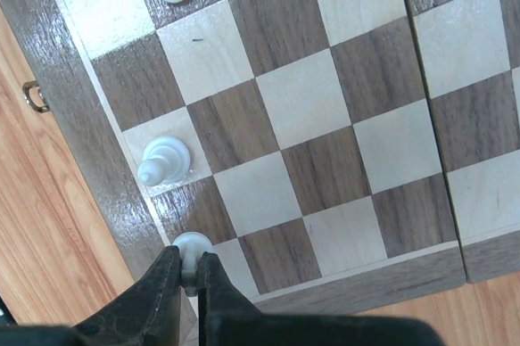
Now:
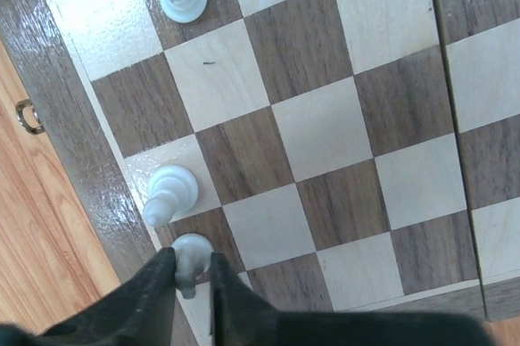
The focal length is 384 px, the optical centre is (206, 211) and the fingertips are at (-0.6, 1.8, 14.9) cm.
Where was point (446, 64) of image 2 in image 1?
[414, 34]
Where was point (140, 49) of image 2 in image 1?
[135, 29]
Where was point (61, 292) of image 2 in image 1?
[65, 268]
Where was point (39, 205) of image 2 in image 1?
[45, 184]
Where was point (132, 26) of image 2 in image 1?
[127, 8]
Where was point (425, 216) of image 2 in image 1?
[403, 179]
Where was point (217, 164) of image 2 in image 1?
[207, 135]
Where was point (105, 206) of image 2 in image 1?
[105, 178]
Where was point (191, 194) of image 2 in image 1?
[183, 163]
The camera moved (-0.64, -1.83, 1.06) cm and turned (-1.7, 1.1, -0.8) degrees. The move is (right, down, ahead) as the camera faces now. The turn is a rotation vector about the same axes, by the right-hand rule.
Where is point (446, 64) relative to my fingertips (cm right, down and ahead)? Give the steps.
In image 1: (414, 34)
Lens distortion: small
Without the rotation = (414, 34) rotated by (1.7, -1.1, 0.8) degrees = (410, 25)
Disparity in y = 25 - 64 = -39 px
Pixels from centre = 25 - 211 = -186 px
Depth = (focal length * move down - pixels from centre * move ahead) / disparity = (384 * (-1.83) - (-186) * 1.06) / (-39) = (-702.72 - (-197.16)) / (-39) = -505.56 / (-39) = 13.0 cm
Right of the camera = (x - centre x) * depth / focal length = (446 - 206) * 13.0 / 384 = 8.1 cm
Down from the camera = (y - centre y) * depth / focal length = (64 - 211) * 13.0 / 384 = -5.0 cm
From the fingertips = (right, down, depth) - fingertips = (8.1, -5.0, 13.0) - (-0.6, 1.8, 14.9) = (8.7, -6.8, -1.9) cm
If I closed now, would that point be between the fingertips? no
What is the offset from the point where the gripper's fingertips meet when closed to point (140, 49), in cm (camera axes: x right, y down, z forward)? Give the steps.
In image 1: (135, 29)
Lens distortion: small
Without the rotation = (135, 29) rotated by (1.7, -1.1, 0.8) degrees = (129, 13)
Disparity in y = 13 - 49 = -36 px
Pixels from centre = 13 - 211 = -198 px
Depth = (focal length * move down - pixels from centre * move ahead) / disparity = (384 * (-1.83) - (-198) * 1.06) / (-36) = (-702.72 - (-209.88)) / (-36) = -492.84 / (-36) = 13.7 cm
Right of the camera = (x - centre x) * depth / focal length = (140 - 206) * 13.7 / 384 = -2.4 cm
Down from the camera = (y - centre y) * depth / focal length = (49 - 211) * 13.7 / 384 = -5.8 cm
From the fingertips = (right, down, depth) - fingertips = (-2.4, -5.8, 13.7) - (-0.6, 1.8, 14.9) = (-1.8, -7.6, -1.2) cm
If I closed now, would that point be between the fingertips? no
